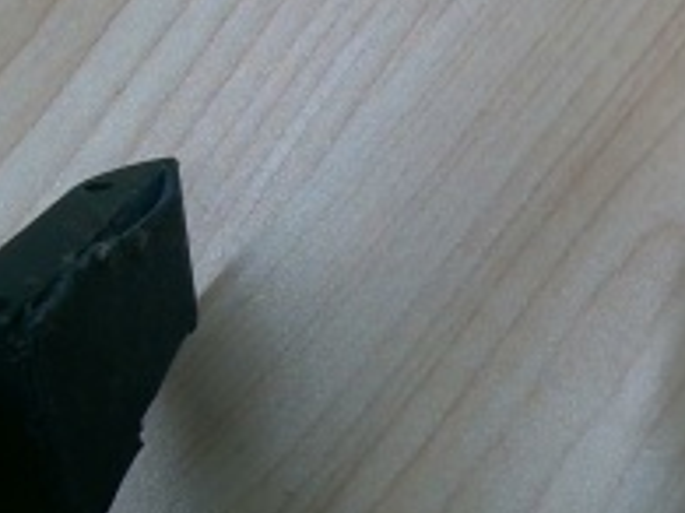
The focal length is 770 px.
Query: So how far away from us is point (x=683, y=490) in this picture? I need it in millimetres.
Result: 89 mm or so.
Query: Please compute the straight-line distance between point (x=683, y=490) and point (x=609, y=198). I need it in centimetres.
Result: Roughly 4.0 cm in a straight line.
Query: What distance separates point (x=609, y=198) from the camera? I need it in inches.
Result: 4.1 in from the camera.
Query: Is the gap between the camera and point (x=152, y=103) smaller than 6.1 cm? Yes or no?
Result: no
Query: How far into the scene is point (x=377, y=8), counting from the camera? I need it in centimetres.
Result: Looks like 12.1 cm.
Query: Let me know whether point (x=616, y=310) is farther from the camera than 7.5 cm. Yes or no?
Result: yes
